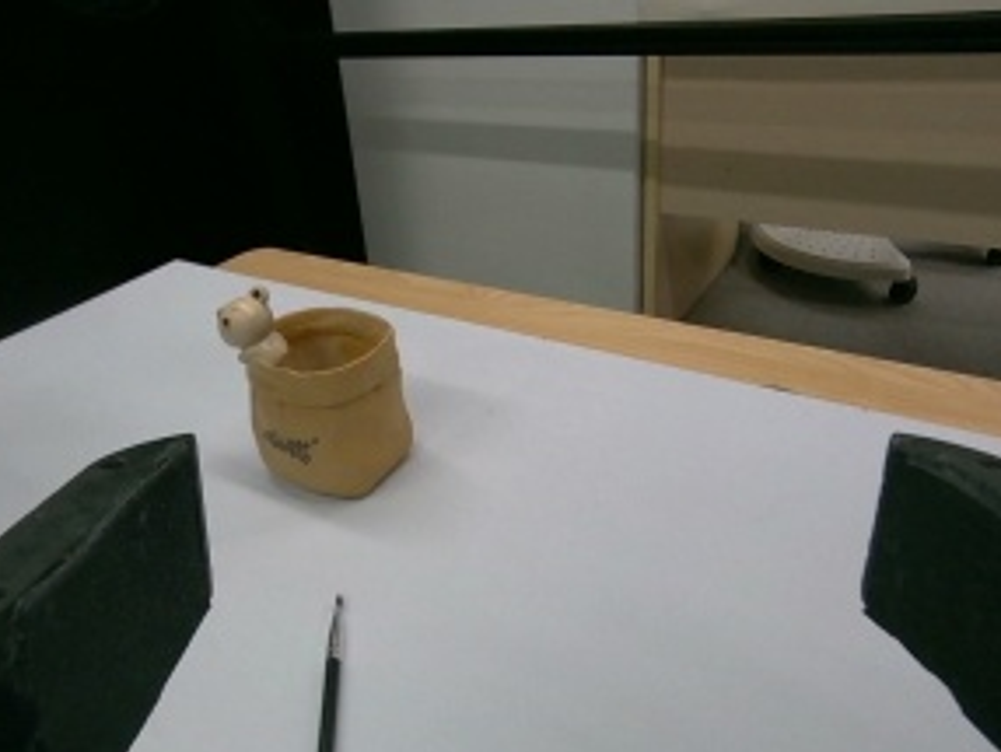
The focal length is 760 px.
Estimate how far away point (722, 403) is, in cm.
43.4
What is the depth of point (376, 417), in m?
0.378
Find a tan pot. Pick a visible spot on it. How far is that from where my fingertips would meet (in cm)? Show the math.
Where the fingertips would meet: pixel (527, 462), depth ~ 11.2 cm
Tan pot: pixel (330, 424), depth ~ 36.8 cm
Forward = object depth - fingertip depth = 36.8 - 11.2 = 25.6 cm
Right of the fingertips ~ -7.5 cm
Down from the fingertips ~ -0.3 cm
Distance = sqrt(forward**2 + right**2 + down**2) = sqrt(25.6**2 + (-7.5)**2 + (-0.3)**2) = 26.7 cm
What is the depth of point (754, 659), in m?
0.287
